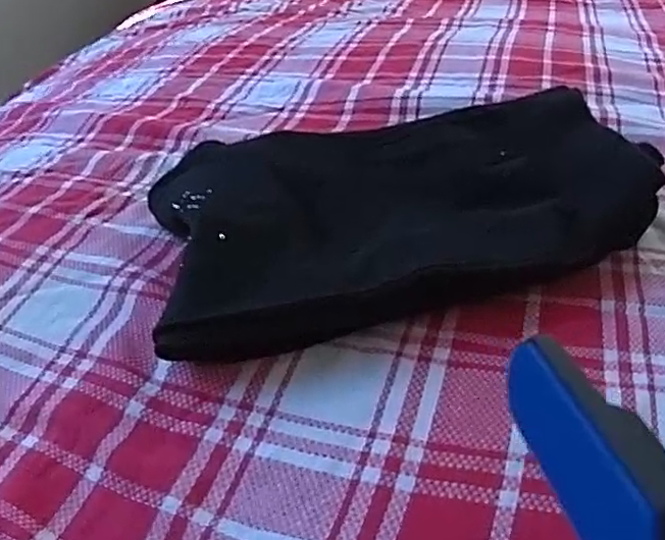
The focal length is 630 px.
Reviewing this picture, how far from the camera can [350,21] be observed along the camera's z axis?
2.325ft

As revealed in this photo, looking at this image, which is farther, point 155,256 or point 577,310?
point 155,256

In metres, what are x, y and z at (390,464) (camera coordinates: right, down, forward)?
(0.025, 0.079, 0.246)

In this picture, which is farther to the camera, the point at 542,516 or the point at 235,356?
the point at 235,356

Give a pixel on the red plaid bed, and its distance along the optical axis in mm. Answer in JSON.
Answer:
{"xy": [366, 537], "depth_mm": 220}

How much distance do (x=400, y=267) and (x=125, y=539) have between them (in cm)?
17.2

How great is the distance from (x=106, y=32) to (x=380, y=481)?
77.18 inches

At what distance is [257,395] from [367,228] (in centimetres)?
11.2

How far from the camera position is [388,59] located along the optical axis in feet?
1.95

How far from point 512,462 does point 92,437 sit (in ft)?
0.59

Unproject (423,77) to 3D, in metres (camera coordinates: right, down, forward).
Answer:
(0.087, -0.173, 0.552)

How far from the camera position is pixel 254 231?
31.0 cm

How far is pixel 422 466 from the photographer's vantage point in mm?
243

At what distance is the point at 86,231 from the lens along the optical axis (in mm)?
384

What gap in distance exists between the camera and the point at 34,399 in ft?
0.92

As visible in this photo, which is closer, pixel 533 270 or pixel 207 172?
pixel 533 270

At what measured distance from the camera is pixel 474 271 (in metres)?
0.30

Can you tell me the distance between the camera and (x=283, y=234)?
0.32m
